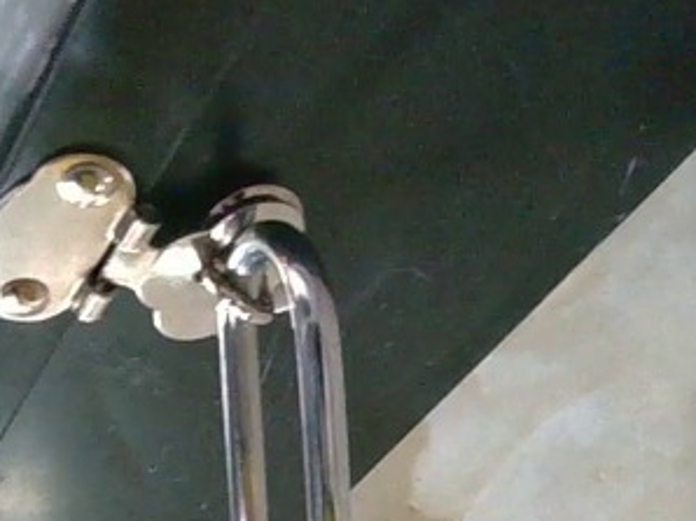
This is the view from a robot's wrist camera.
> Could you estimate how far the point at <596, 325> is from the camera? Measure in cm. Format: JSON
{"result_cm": 13.5}
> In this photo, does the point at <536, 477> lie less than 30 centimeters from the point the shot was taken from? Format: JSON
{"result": true}
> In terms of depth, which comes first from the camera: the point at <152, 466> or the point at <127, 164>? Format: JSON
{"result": "point at <127, 164>"}
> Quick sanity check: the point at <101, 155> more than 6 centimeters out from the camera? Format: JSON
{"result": true}
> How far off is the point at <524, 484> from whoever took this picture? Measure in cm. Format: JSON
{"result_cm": 13.8}
